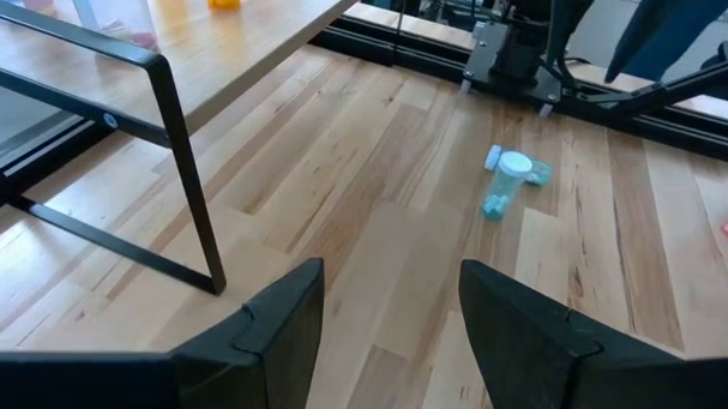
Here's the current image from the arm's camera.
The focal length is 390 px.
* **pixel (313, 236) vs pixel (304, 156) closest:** pixel (313, 236)
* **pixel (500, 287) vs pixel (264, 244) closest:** pixel (500, 287)
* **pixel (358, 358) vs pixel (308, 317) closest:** pixel (308, 317)
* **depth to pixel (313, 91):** 48.7cm
